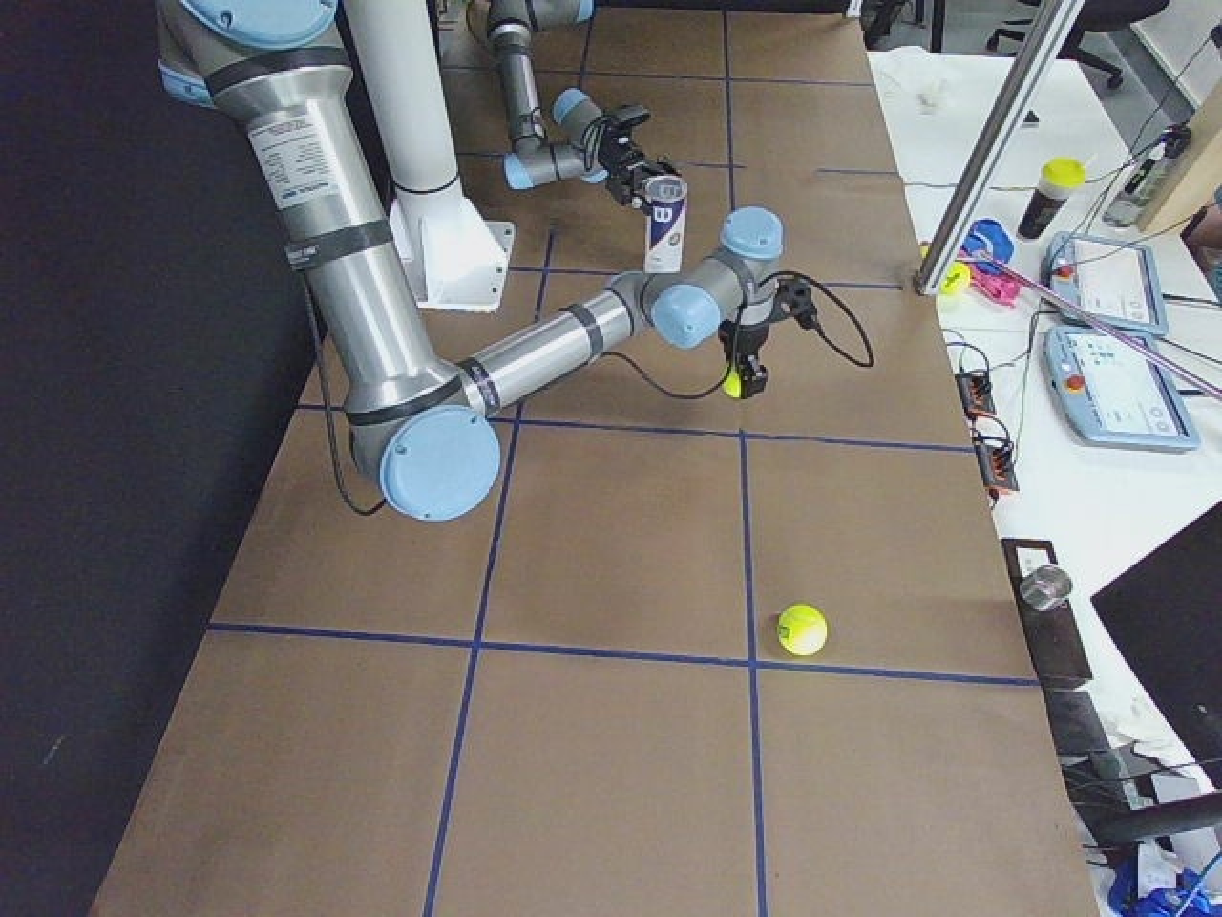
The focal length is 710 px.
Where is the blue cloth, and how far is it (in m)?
(988, 243), 1.676 m
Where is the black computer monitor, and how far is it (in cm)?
(1165, 616), 88.4 cm
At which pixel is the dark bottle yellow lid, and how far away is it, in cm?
(1060, 174), 156.2 cm
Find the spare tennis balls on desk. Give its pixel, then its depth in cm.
(959, 277), 155.0 cm
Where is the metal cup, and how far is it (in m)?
(1041, 589), 1.080 m
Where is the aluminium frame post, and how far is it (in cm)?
(1047, 35), 102.1 cm
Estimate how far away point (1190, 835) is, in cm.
94.0
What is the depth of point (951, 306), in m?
1.569
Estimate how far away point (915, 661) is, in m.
1.009
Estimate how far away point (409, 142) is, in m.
1.191
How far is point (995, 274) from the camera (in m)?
1.605
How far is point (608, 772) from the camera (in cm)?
92.7
